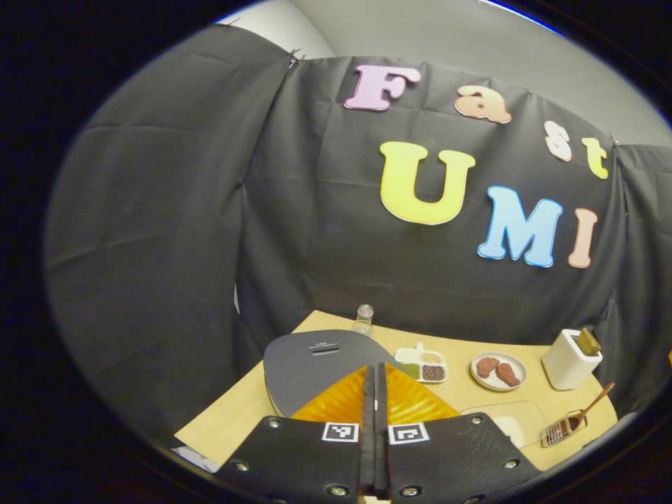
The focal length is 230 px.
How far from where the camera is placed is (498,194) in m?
0.651

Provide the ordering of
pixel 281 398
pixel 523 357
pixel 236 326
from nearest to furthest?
1. pixel 281 398
2. pixel 523 357
3. pixel 236 326

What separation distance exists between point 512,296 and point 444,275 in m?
0.346

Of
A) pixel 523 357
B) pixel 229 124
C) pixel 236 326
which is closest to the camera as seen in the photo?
pixel 523 357

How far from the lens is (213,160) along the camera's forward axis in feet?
2.245

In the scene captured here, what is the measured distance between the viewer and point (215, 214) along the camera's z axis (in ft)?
2.517

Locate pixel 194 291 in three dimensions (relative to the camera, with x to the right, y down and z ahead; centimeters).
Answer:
(-55.8, 16.4, 72.7)

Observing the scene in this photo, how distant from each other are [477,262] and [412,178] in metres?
0.434

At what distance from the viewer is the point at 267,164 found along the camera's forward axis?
0.835 meters

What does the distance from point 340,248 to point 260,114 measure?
77.3 centimetres

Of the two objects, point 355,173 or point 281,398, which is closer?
point 281,398

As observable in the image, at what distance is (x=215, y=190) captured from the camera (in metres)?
0.736

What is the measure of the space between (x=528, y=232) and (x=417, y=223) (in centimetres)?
47.8

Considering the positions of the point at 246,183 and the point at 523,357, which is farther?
the point at 246,183

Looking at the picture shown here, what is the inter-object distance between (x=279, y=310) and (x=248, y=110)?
100.2 centimetres

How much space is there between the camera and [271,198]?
861 millimetres

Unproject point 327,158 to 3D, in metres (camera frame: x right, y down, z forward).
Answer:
(-0.043, -0.403, 0.786)

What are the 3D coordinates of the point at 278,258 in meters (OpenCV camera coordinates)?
(-0.242, 0.030, 0.910)

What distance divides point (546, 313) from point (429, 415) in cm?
113.8

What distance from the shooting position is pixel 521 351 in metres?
0.555

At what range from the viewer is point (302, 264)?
0.888 meters

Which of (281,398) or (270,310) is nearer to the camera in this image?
(281,398)

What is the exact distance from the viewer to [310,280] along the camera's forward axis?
895mm
